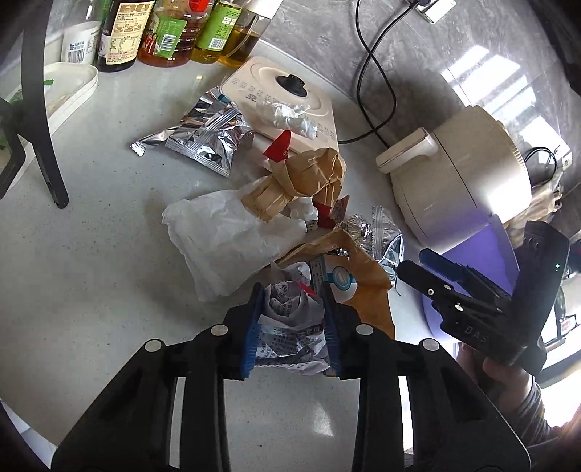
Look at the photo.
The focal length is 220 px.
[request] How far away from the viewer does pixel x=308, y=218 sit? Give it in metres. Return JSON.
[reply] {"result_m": 0.192}
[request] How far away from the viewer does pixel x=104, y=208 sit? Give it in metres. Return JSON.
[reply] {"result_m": 0.115}
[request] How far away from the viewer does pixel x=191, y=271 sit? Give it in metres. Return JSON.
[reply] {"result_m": 0.129}
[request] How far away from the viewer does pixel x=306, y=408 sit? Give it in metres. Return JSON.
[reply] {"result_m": 0.133}
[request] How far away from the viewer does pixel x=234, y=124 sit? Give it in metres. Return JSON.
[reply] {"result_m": 0.165}
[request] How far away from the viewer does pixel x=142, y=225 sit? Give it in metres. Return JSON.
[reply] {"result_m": 0.129}
